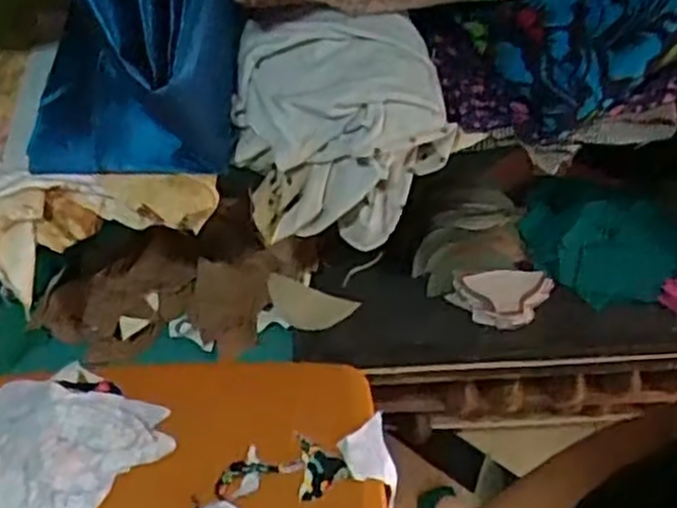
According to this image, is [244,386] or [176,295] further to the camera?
[176,295]

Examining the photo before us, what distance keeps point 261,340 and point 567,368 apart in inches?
13.83

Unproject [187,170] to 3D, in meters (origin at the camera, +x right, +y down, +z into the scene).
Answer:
(-0.134, -0.075, 0.669)

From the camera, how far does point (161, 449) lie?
684mm

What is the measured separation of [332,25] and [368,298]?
350 millimetres

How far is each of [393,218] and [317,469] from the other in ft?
0.769

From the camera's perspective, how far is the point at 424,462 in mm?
1371

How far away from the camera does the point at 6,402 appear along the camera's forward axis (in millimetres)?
717

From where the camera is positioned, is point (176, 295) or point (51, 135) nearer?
point (51, 135)

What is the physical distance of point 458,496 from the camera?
138.1 centimetres

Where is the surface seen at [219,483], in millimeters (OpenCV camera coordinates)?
(-102, 196, 654)

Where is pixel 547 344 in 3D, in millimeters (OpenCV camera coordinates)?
(230, 99, 854)

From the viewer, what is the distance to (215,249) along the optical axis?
0.931m

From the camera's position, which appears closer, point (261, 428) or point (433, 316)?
point (261, 428)

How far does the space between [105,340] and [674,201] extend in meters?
0.725

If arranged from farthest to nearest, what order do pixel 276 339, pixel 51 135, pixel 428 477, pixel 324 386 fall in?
pixel 428 477 → pixel 276 339 → pixel 324 386 → pixel 51 135

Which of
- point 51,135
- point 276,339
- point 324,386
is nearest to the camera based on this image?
point 51,135

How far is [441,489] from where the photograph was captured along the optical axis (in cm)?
137.8

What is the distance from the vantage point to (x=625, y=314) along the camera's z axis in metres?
0.883

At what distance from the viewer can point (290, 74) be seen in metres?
0.652

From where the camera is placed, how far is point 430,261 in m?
0.898

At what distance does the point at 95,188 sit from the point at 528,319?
0.484m

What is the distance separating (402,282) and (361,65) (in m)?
0.328
